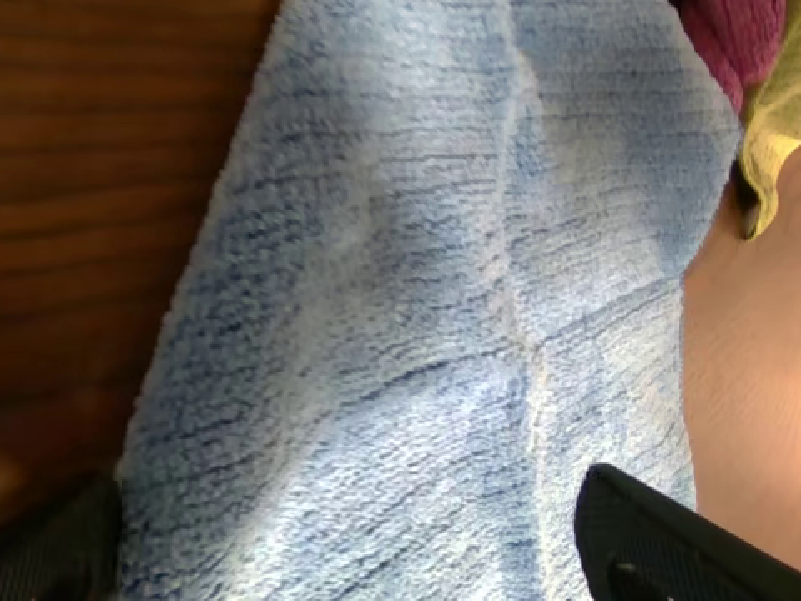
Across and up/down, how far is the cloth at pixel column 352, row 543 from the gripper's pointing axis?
The gripper should go 4 millimeters right and 44 millimeters down.

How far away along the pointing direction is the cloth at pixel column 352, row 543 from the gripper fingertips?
26 millimeters along the approach axis.

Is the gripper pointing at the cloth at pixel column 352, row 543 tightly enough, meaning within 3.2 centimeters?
No

